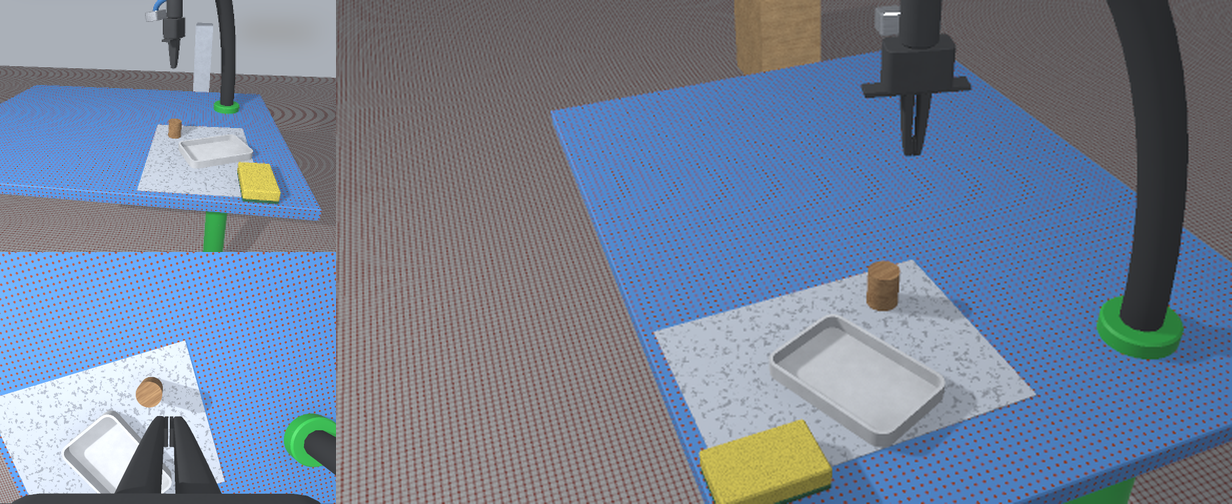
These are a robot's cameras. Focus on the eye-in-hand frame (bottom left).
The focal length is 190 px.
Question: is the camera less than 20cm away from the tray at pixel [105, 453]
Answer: No.

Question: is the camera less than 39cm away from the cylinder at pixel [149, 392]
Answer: Yes.

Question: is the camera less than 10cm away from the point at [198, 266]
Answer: No.

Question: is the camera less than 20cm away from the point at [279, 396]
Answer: No.

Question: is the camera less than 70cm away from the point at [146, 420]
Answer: Yes.

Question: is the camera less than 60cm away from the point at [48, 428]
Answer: Yes.

